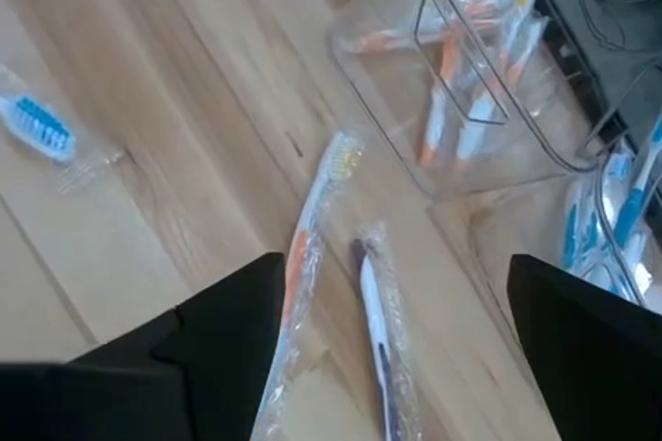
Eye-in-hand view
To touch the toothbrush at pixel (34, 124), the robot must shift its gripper 14.5 cm left, 1.6 cm up and 9.4 cm forward.
